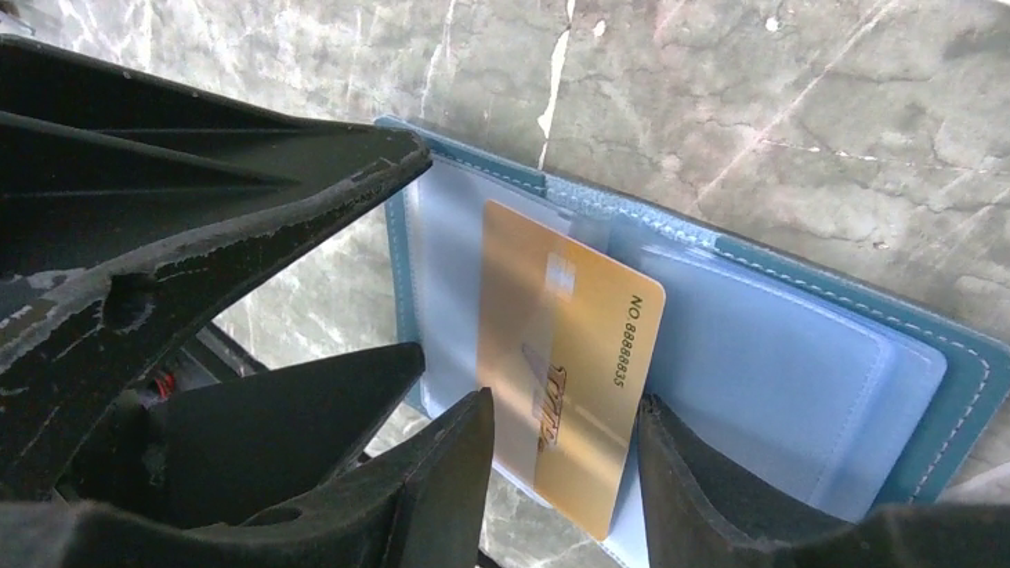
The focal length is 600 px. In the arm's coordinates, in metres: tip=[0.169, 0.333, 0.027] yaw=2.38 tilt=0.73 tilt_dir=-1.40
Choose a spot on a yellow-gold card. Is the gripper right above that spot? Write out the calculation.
Yellow-gold card: pixel (572, 307)
Where the gripper would land: (581, 390)
Gap right in the image ≈ -0.003 m
Gap up in the image ≈ 0.022 m
Image right, in the arm's axes = (cos(yaw), sin(yaw)) = (cos(2.38), sin(2.38)) = (-0.724, 0.690)
Image up, in the arm's axes = (-sin(yaw), cos(yaw)) = (-0.690, -0.724)
Move = gap right × image right + gap up × image up = -0.003 × (-0.724, 0.690) + 0.022 × (-0.690, -0.724) = (-0.013, -0.018) m
Target = tip + move = (0.169, 0.333) + (-0.013, -0.018) = (0.156, 0.315) m
Length of the move = √((-0.013)² + (-0.018)²) = 0.022 m
Lined up (within 0.02 m)? 0.022 ≥ 0.02, so no
